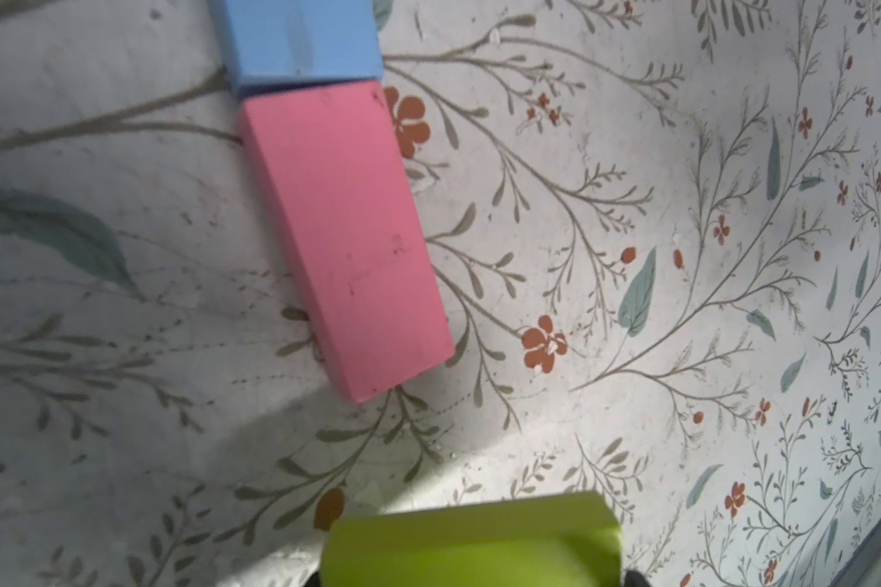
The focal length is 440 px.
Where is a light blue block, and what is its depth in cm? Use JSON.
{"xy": [290, 4], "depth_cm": 8.3}
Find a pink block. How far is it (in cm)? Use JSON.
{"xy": [320, 138], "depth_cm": 8.8}
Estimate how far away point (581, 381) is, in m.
0.160
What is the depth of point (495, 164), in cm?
12.9
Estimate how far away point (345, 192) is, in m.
0.092
